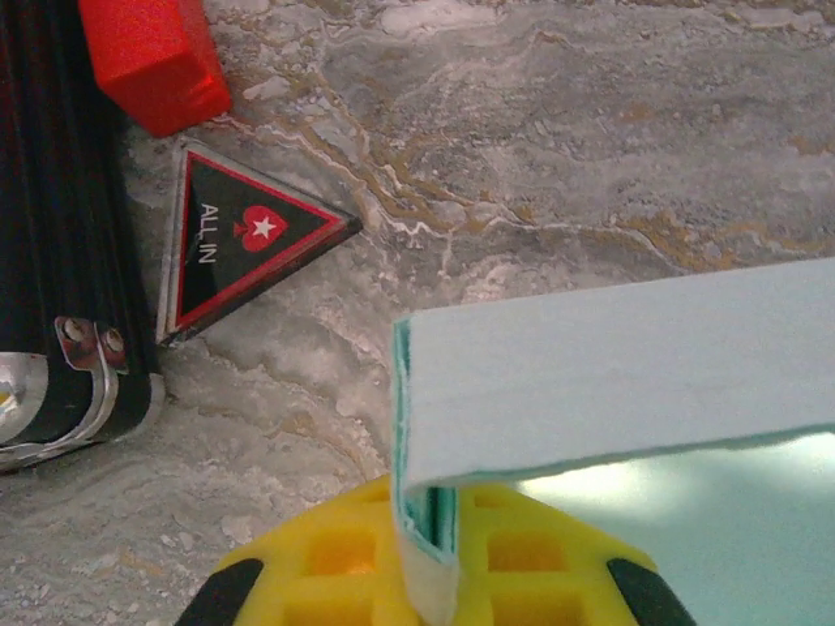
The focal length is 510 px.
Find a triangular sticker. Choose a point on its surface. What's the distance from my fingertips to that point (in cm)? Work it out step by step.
Where the fingertips would meet: pixel (431, 506), depth ≈ 9.3 cm
Triangular sticker: pixel (244, 228), depth ≈ 15.8 cm
Ahead = object depth − fingertip depth = 15.8 − 9.3 = 6.5 cm
Right of the fingertips ≈ -5.7 cm
Down from the fingertips ≈ -6.1 cm
Straight-line distance = √(ahead² + right² + down²) = √(6.5² + (-5.7)² + (-6.1)²) = 10.6 cm
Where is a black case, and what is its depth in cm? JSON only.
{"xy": [80, 368], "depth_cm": 11.4}
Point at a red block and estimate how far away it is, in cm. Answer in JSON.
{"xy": [151, 46], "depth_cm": 14.9}
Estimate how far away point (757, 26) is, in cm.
16.1
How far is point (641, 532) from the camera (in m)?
0.132
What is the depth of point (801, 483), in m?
0.130
